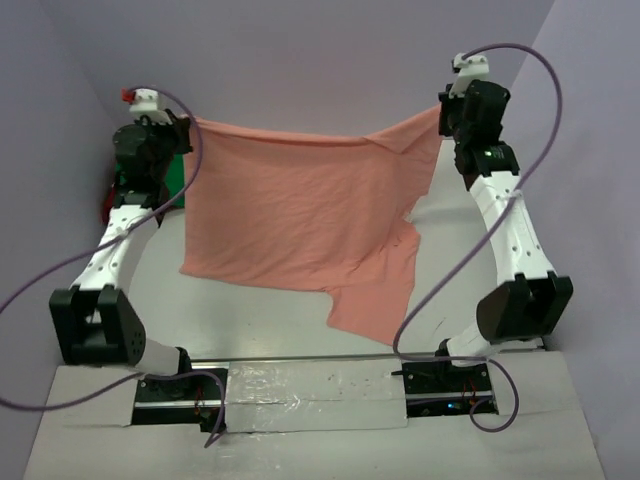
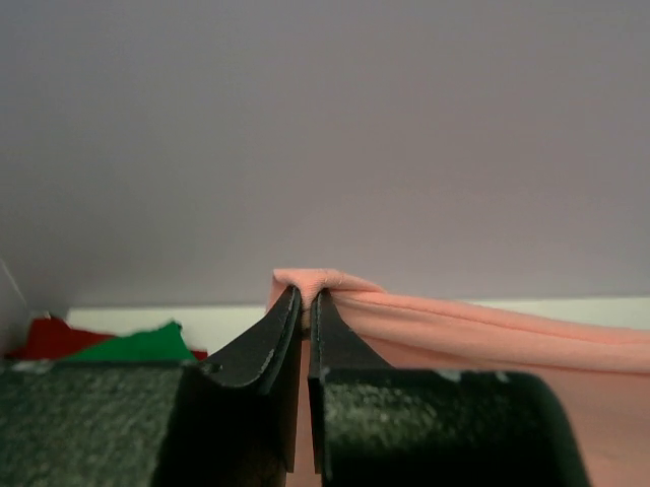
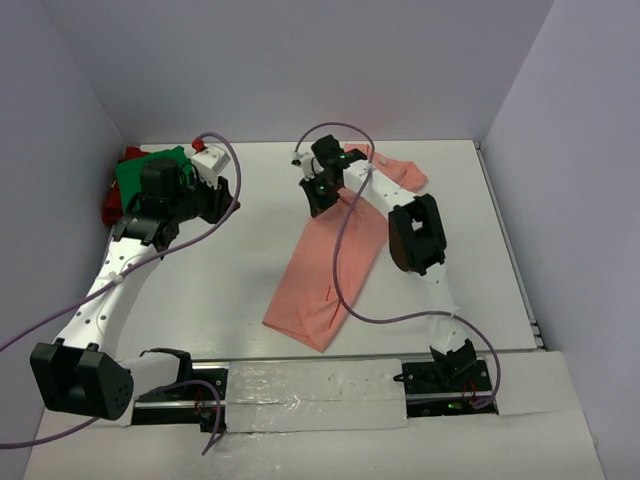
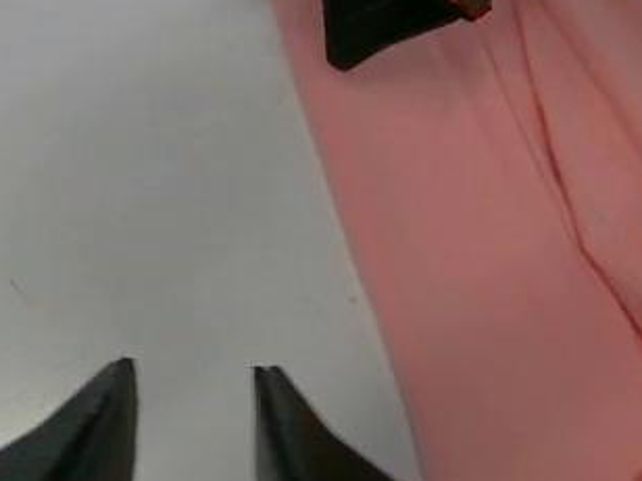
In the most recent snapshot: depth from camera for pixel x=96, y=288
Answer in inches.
about 14.9 in
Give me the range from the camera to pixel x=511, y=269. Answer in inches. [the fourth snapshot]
about 16.6 in
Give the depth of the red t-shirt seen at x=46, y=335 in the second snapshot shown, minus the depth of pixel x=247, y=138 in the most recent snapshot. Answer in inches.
4.3 in
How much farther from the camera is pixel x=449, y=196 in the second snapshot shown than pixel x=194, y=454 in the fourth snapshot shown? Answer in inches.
5.8 in
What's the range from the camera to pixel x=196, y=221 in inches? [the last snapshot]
about 15.7 in
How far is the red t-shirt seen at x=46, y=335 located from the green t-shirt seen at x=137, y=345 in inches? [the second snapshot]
about 5.8 in
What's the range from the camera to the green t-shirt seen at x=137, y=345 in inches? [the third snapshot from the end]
about 19.0 in
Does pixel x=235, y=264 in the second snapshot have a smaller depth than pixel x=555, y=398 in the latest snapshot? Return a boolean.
false
